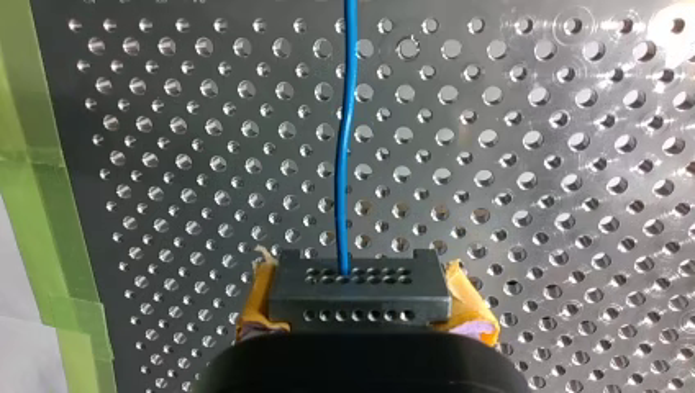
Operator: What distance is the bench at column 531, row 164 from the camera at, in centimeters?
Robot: 23.6
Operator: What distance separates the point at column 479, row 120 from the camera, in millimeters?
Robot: 232
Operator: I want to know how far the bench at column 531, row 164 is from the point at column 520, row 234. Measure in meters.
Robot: 0.037
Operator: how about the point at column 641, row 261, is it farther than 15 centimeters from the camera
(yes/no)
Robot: yes
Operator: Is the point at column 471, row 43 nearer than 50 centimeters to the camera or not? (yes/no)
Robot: yes
